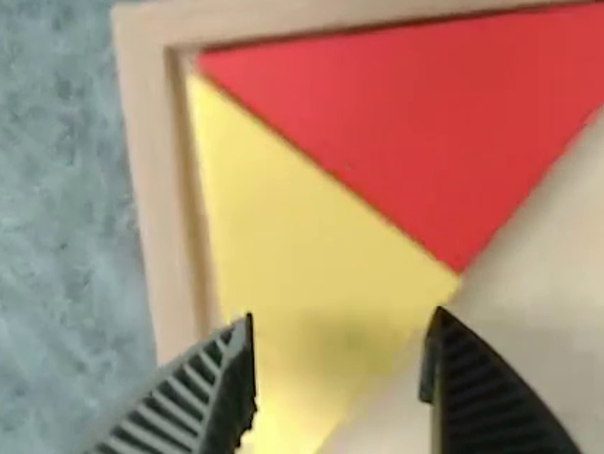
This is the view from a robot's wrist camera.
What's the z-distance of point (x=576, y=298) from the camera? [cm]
13.4 cm
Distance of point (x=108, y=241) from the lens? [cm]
14.5 cm
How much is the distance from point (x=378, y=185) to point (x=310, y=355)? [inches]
1.5 in
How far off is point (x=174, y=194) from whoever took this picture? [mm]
143 mm
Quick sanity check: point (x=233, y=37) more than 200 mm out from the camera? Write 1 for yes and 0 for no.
0
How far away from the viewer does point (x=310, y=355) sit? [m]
0.136 m
